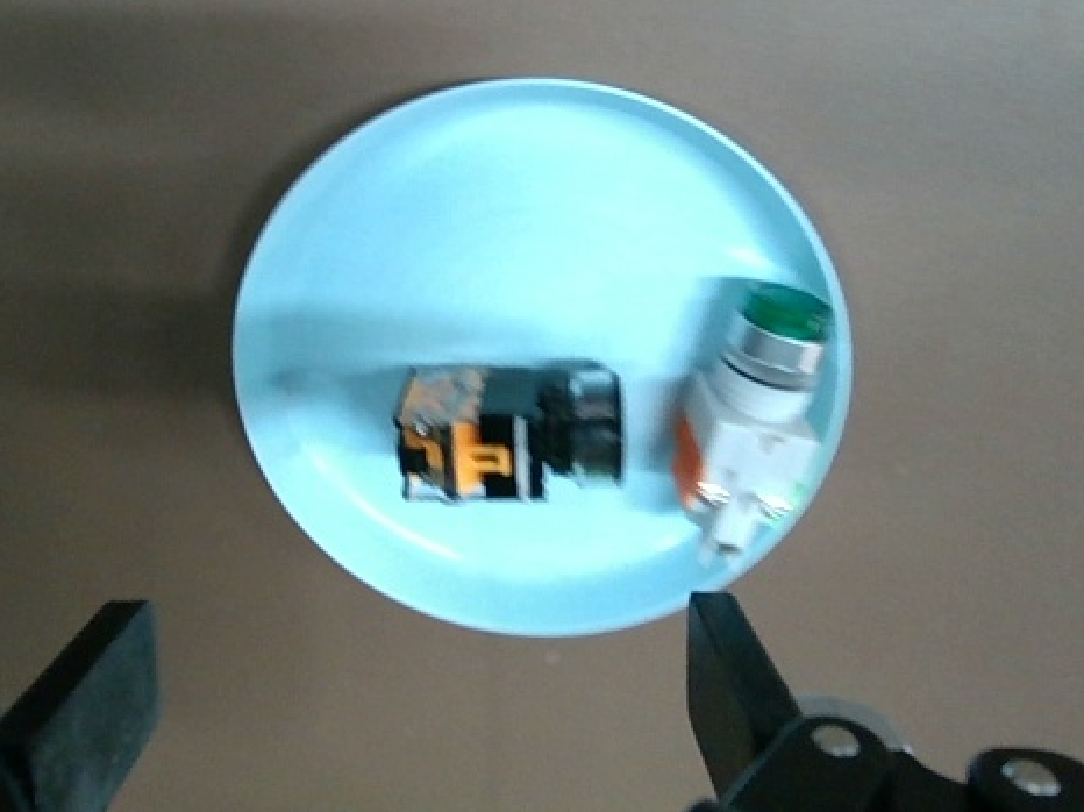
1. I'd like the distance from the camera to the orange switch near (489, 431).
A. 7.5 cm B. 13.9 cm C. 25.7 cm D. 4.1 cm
C
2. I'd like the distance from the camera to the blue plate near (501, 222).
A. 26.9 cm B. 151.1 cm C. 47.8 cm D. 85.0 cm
A
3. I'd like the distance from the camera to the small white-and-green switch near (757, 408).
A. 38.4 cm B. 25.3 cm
B
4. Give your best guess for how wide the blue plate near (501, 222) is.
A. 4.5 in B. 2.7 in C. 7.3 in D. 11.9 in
C
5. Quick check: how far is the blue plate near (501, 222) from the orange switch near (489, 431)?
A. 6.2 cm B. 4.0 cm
A
